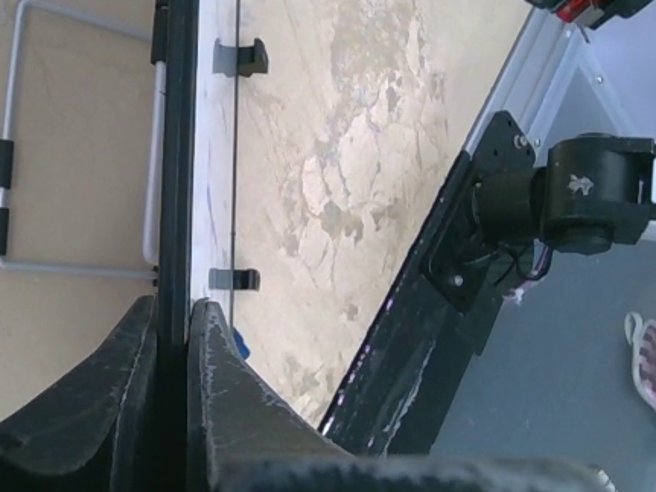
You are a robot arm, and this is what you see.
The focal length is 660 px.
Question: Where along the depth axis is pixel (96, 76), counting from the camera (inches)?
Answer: 15 inches

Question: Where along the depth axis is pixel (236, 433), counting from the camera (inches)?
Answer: 3 inches

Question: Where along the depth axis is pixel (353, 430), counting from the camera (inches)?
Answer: 20 inches

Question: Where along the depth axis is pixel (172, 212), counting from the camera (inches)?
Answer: 5 inches

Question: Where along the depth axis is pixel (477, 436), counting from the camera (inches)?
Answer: 25 inches

